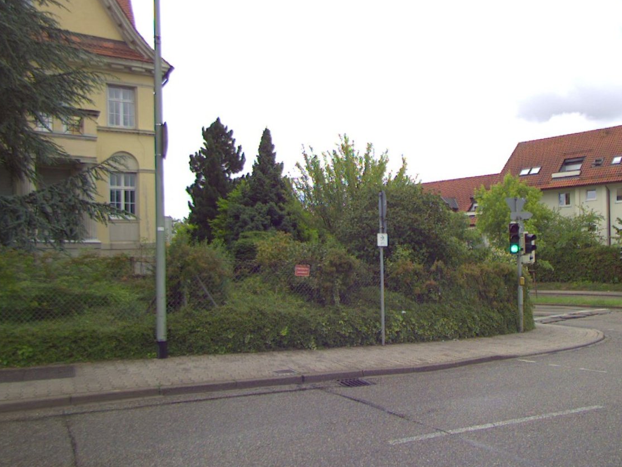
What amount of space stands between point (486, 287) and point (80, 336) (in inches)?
372

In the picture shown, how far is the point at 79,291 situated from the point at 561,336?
10.7 m

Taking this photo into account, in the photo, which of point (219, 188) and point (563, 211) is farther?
point (563, 211)

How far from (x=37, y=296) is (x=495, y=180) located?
44.2 m

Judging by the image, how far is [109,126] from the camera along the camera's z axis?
22.2 metres

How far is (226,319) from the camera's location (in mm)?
9784

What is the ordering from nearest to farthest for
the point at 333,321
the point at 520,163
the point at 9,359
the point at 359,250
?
1. the point at 9,359
2. the point at 333,321
3. the point at 359,250
4. the point at 520,163

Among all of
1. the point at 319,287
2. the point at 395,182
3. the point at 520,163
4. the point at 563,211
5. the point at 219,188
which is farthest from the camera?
the point at 520,163

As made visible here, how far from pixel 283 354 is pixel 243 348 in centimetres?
80

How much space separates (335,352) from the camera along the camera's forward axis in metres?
10.4

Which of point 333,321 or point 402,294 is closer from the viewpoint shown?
point 333,321

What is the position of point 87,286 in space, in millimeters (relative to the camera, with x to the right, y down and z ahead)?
(-3873, 897, 10064)

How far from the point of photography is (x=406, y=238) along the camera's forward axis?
1379cm

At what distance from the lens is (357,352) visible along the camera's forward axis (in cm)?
973

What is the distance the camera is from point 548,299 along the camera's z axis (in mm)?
29656

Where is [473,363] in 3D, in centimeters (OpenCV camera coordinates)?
(290, 222, 945)

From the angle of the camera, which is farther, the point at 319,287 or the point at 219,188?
the point at 219,188

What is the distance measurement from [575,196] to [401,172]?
35856 millimetres

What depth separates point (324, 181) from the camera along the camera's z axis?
17.1 metres

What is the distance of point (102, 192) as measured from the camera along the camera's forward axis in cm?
2203

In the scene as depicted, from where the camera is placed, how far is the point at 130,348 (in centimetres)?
914

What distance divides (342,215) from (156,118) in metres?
6.26

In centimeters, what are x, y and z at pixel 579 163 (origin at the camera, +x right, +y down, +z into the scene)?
(2442, -615, 4792)
